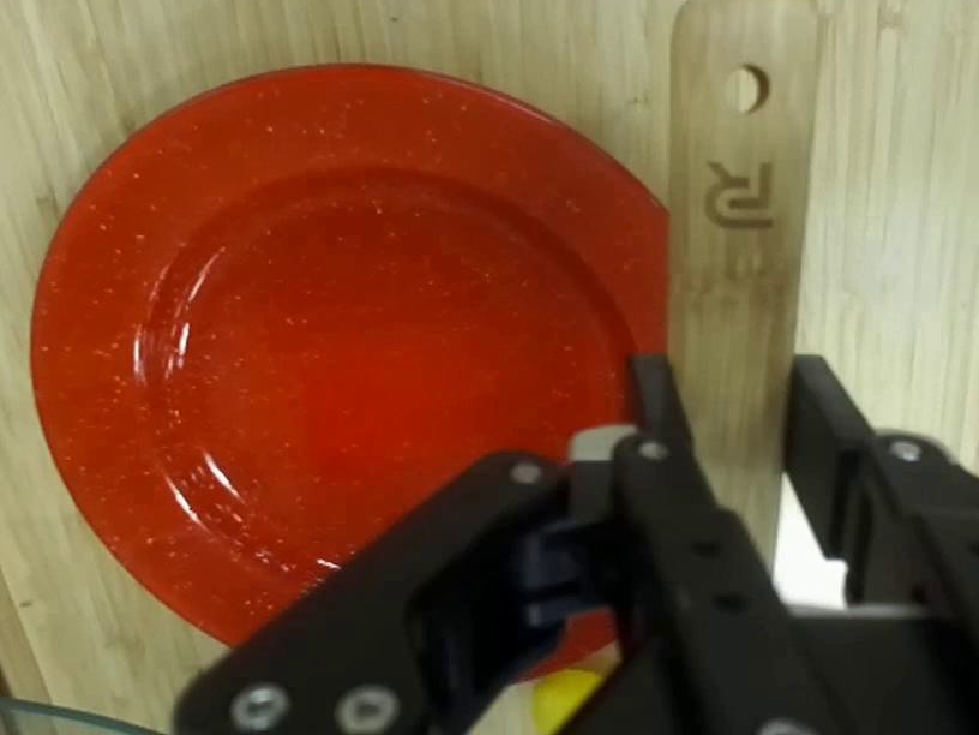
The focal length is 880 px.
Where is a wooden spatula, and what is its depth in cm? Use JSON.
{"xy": [749, 24], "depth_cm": 14.1}
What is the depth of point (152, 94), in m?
0.301
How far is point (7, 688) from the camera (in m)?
0.394
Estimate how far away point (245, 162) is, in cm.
28.9
